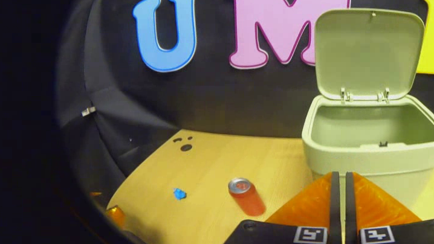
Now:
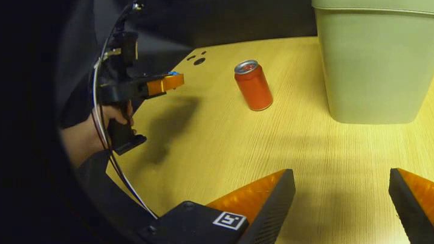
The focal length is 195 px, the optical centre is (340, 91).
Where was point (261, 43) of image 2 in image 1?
[247, 140]
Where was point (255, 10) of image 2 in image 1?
[242, 109]
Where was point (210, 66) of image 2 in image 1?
[198, 156]
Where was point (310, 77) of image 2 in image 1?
[299, 188]
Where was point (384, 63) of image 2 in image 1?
hidden
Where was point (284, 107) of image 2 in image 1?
hidden
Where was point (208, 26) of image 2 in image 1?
[194, 113]
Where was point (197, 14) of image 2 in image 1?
[183, 98]
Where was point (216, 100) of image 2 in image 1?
[207, 200]
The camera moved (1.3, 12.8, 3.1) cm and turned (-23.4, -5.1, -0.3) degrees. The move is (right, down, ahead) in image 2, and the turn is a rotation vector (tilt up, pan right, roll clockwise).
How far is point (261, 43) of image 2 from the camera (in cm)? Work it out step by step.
Same point in image 1: (247, 140)
Lens distortion: too large to triangulate
Estimated depth ≈ 67.3 cm
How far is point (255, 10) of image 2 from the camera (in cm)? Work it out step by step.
Same point in image 1: (242, 109)
Lens distortion: too large to triangulate
Estimated depth ≈ 55.0 cm
